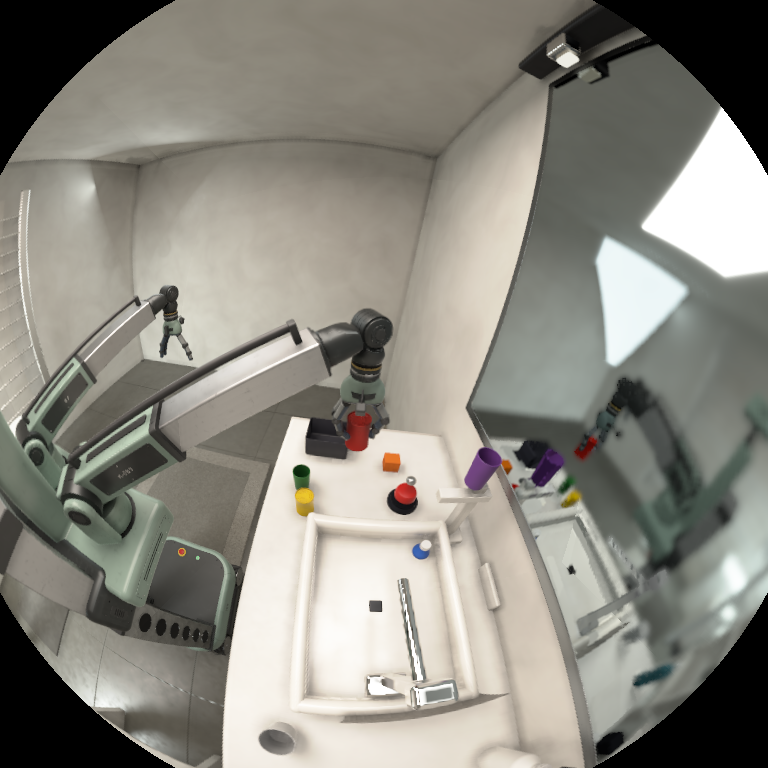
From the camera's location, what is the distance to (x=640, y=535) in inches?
8.00

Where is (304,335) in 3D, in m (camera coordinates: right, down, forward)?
(-0.129, -0.079, 0.410)

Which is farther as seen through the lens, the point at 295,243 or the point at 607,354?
the point at 295,243

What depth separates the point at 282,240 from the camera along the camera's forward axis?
6.936 feet

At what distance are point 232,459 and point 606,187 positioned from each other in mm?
2408

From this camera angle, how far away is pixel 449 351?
1.179 metres

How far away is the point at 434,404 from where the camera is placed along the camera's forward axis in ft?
4.218

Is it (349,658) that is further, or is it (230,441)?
(230,441)

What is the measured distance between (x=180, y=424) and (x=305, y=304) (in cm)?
235.5

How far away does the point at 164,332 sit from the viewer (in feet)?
2.368

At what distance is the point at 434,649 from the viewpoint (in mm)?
358

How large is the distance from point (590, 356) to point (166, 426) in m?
0.734

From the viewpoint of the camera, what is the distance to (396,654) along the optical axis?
0.344 m

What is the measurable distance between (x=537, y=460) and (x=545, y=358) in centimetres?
22.9

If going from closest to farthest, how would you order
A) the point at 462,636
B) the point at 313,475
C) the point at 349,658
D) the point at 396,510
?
the point at 349,658 → the point at 462,636 → the point at 396,510 → the point at 313,475

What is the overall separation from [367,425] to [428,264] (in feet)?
5.132

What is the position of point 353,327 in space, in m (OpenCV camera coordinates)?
(-0.051, -0.095, 0.435)

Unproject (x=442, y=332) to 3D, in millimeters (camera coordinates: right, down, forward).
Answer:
(299, -263, 1307)

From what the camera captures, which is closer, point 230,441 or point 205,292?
point 230,441

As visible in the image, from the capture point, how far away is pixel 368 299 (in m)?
2.480

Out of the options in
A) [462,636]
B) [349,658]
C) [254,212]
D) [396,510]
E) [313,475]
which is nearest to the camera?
[349,658]

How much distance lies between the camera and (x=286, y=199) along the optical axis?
1.908 m

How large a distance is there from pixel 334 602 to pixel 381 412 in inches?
17.79
